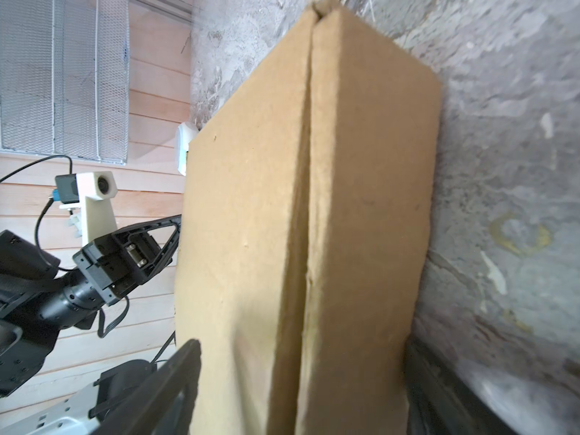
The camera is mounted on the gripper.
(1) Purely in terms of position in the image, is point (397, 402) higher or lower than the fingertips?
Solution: Lower.
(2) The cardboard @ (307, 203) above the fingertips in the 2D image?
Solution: Yes.
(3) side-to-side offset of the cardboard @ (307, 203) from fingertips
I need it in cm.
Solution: 0.3 cm to the right.
